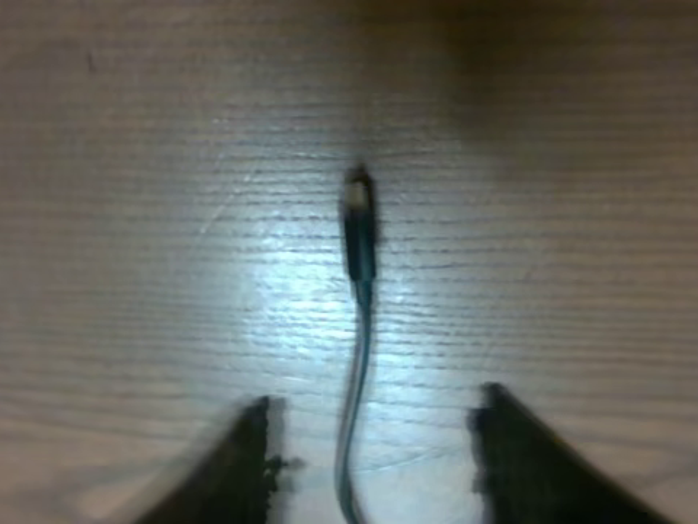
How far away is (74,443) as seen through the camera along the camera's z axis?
197 mm

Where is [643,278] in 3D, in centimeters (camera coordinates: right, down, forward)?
(9.5, 0.5, 14.8)

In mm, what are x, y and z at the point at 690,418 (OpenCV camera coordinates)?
(126, 58, 169)

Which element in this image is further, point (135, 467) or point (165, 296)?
point (135, 467)

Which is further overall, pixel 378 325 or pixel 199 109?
pixel 378 325

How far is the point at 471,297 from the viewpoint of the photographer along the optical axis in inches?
6.11

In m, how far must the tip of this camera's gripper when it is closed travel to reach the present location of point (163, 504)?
0.043

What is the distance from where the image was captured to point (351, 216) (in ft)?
0.464

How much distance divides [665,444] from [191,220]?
191 mm

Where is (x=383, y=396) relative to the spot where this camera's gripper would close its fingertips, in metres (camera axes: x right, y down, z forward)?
(0.010, 0.016, 0.080)

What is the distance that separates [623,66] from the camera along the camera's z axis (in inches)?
4.83

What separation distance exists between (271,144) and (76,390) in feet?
0.415

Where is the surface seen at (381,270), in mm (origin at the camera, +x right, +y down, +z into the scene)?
(11, 3, 153)

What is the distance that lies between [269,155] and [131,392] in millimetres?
110

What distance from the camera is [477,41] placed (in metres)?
0.123

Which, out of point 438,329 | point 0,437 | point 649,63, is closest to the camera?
point 649,63

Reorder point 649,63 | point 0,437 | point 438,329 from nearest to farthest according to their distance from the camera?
1. point 649,63
2. point 438,329
3. point 0,437

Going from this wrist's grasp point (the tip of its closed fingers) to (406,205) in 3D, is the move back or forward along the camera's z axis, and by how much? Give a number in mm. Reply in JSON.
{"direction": "forward", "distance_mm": 49}

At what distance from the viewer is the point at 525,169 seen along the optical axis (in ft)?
0.446

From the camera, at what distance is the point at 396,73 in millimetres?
128

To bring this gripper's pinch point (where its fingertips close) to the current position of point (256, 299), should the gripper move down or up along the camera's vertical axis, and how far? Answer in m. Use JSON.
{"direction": "up", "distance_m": 0.022}

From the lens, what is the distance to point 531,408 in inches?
6.80

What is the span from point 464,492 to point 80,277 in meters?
0.169

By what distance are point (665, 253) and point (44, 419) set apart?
0.237 meters

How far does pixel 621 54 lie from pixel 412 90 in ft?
0.183

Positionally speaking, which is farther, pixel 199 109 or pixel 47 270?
pixel 47 270

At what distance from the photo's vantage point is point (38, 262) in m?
0.162
